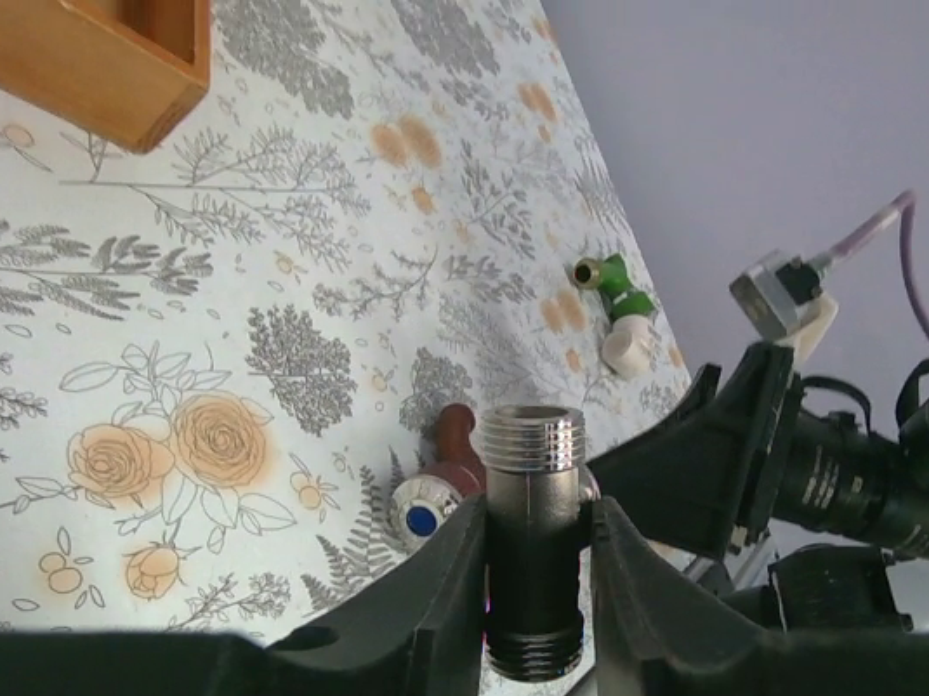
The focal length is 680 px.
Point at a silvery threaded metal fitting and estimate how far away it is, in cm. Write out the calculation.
Pixel: (533, 443)
Edges: (533, 407), (533, 681)
Apparent size = 681 - 407 = 274 px
Actual size: about 5.1 cm
Depth = focal length * actual size / apparent size = 680 * 5.1 / 274 = 12.7 cm
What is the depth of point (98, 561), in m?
0.212
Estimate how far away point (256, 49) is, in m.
0.356
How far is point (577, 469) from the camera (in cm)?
12.7
